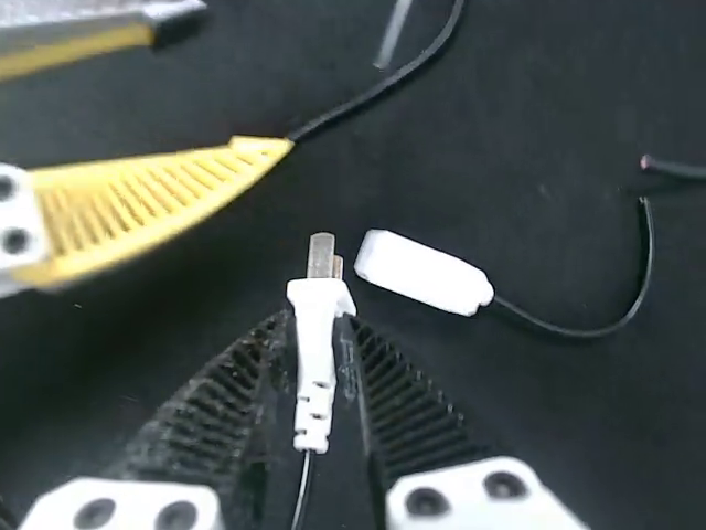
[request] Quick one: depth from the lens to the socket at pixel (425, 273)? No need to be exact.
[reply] I'd say 8 in.
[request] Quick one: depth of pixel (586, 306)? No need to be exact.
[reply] I'd say 9 in.
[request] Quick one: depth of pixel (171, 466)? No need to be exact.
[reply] I'd say 3 in.
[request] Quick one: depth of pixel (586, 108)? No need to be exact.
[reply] I'd say 9 in.
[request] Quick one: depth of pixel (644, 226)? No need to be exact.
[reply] I'd say 9 in.
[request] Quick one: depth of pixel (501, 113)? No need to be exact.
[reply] I'd say 9 in.
